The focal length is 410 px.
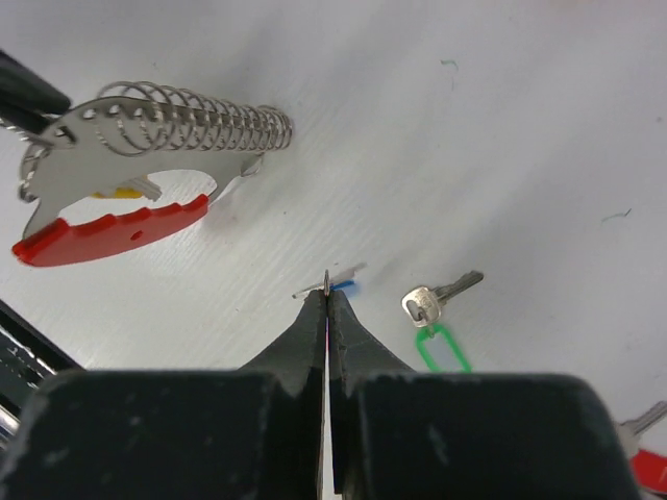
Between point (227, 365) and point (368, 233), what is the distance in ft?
0.42

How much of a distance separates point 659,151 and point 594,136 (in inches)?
1.50

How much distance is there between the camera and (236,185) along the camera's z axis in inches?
9.95

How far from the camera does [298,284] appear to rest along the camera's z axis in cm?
25.8

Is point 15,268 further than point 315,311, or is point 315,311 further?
point 15,268

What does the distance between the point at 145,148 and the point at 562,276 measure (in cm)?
23.7

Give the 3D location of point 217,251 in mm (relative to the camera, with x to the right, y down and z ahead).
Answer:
(-74, 0, 259)

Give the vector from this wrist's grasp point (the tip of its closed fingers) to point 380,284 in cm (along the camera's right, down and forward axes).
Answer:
(3.2, 0.4, 10.6)

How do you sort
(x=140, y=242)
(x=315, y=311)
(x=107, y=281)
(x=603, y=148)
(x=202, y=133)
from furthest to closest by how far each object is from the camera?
(x=107, y=281)
(x=603, y=148)
(x=140, y=242)
(x=202, y=133)
(x=315, y=311)

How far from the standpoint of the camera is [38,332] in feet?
0.90

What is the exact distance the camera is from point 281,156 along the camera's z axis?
24.9 cm

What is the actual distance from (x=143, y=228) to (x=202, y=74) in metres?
0.11

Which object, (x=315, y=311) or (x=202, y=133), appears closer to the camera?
(x=315, y=311)

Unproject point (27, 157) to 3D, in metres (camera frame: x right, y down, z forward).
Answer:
(-0.084, -0.026, 0.111)

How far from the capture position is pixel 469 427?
3.1cm

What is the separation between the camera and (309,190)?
9.86 inches

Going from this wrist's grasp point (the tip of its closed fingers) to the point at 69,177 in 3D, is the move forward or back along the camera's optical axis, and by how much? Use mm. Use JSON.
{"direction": "back", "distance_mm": 24}

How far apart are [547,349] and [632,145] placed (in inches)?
5.17

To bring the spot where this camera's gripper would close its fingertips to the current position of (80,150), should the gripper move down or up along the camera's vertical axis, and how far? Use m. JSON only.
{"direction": "up", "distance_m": 0.047}

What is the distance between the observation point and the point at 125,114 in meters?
0.12

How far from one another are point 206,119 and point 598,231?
0.23 metres

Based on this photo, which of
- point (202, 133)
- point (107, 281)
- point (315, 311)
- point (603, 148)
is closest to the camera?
point (315, 311)

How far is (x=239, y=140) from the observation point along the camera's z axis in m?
0.19

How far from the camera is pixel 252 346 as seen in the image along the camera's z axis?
26.6 centimetres

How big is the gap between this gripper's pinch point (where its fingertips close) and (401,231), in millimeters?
113

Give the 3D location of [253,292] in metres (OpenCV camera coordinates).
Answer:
(-0.051, 0.026, 0.261)
